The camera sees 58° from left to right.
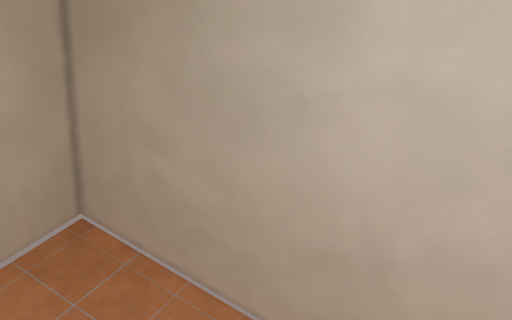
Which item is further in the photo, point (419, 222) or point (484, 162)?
point (419, 222)

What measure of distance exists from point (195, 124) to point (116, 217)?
0.812 m

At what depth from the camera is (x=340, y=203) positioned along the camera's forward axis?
1.542 meters

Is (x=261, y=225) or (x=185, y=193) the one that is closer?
(x=261, y=225)

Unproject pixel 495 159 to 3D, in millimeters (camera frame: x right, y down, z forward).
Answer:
(641, -1, 1227)

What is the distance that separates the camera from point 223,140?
1.695m

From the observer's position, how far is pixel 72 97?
2050mm

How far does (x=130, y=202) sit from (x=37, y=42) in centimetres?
79.4

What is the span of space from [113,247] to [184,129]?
2.740 feet

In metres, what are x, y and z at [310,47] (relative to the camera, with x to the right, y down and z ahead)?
(0.163, -0.336, 1.368)

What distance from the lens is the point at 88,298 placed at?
1.975 m

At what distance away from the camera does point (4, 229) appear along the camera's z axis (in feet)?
6.605

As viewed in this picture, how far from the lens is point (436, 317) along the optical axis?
153.1cm

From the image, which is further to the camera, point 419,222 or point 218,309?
point 218,309

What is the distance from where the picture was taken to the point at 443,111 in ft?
4.087

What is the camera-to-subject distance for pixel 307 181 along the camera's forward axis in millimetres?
1575

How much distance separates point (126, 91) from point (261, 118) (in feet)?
2.064

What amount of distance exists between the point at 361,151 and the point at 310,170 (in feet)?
0.661

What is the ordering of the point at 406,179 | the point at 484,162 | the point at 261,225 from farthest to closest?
the point at 261,225 > the point at 406,179 > the point at 484,162

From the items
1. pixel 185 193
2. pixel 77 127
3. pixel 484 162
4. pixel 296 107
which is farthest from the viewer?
pixel 77 127

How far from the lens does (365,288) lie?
1.636 metres

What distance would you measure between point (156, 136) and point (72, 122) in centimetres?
51.1

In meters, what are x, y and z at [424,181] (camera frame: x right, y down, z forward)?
(0.498, 0.064, 1.356)
